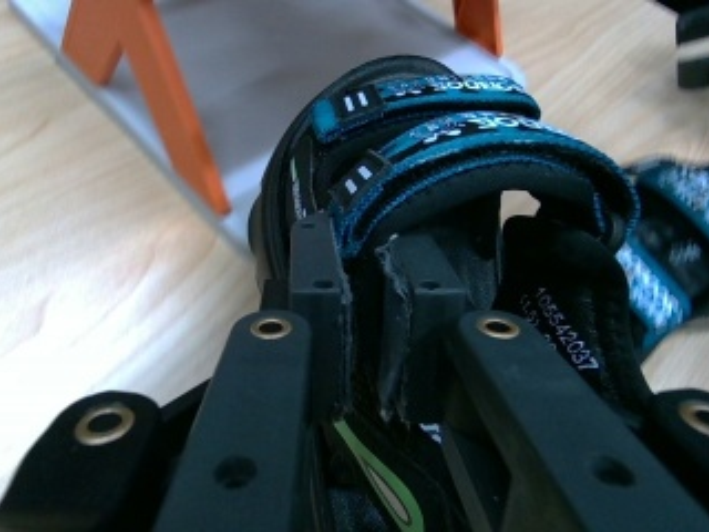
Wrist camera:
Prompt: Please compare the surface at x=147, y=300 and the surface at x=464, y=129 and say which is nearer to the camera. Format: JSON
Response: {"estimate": "surface at x=464, y=129"}

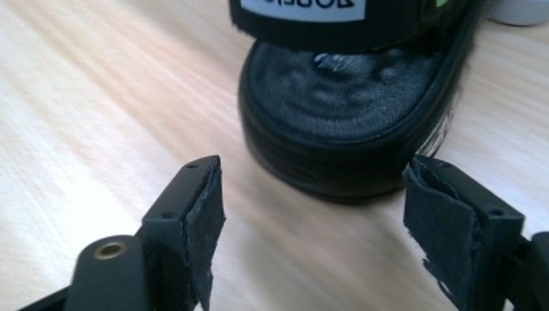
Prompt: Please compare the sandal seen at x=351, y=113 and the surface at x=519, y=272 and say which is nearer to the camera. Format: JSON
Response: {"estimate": "surface at x=519, y=272"}

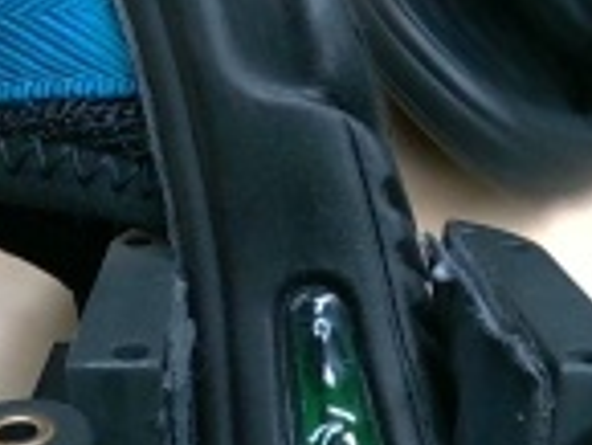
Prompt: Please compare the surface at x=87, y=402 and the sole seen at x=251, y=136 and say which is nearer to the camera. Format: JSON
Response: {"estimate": "surface at x=87, y=402"}

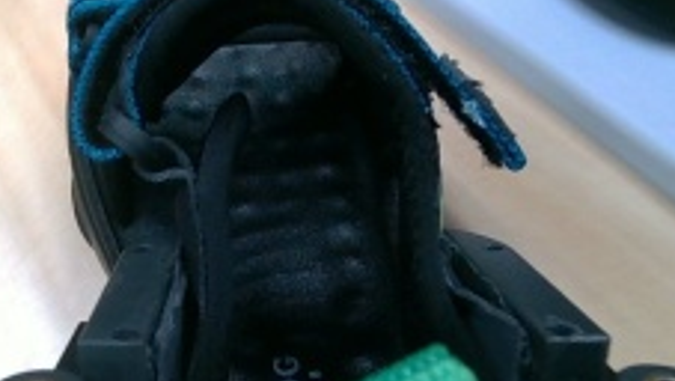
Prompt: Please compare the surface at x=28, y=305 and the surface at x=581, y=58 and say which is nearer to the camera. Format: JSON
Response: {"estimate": "surface at x=28, y=305"}

